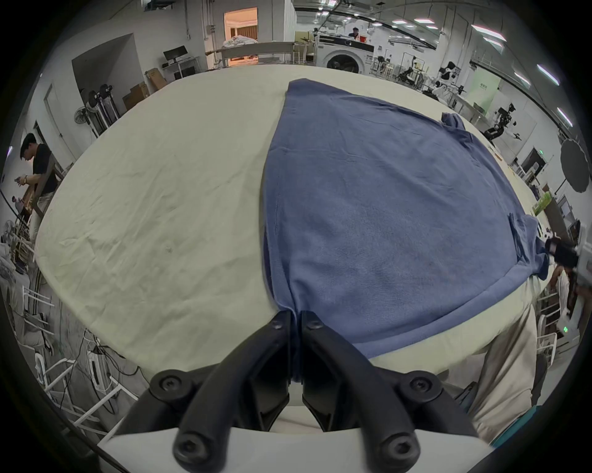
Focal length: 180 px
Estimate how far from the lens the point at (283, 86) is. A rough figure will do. 31 centimeters
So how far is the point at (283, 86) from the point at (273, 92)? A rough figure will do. 4 centimeters
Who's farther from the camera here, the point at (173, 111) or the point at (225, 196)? the point at (173, 111)
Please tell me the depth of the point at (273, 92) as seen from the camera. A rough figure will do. 29 centimeters
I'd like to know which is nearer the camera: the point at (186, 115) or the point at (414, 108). the point at (186, 115)
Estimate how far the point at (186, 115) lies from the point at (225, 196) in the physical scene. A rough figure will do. 25 centimeters
